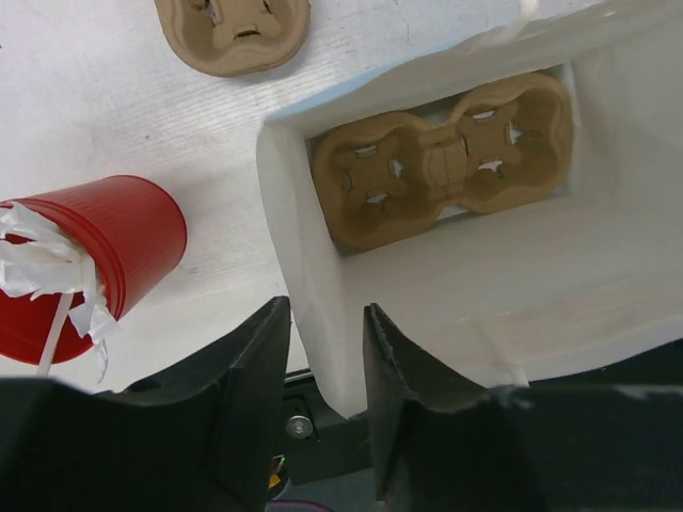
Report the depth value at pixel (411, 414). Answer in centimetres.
~6.1cm.
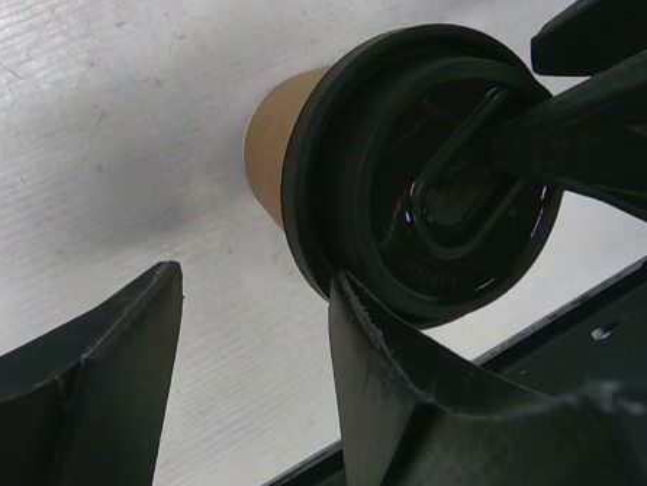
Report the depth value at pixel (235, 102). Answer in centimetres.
~22.7cm.
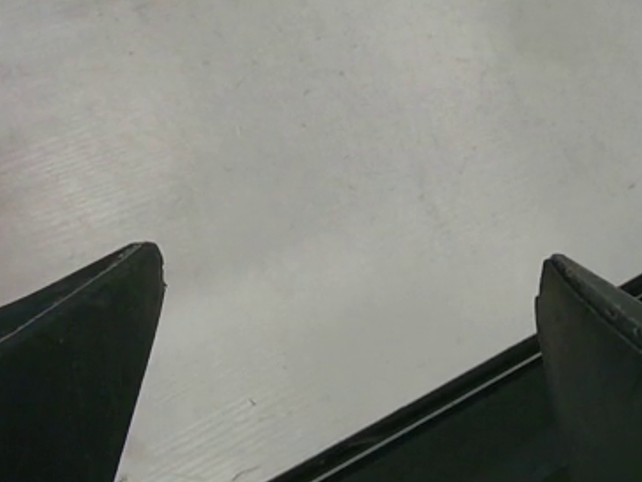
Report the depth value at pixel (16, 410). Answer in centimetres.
~9.6cm.
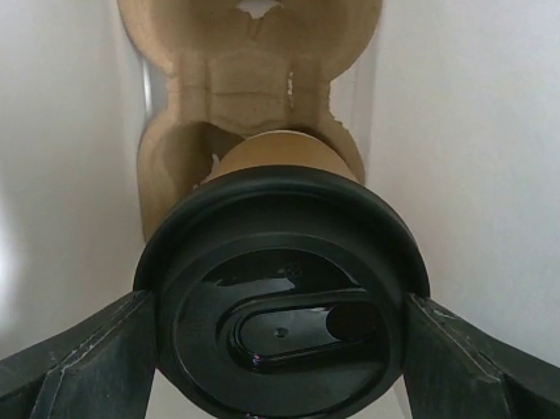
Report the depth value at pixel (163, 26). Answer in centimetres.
~20.2cm.
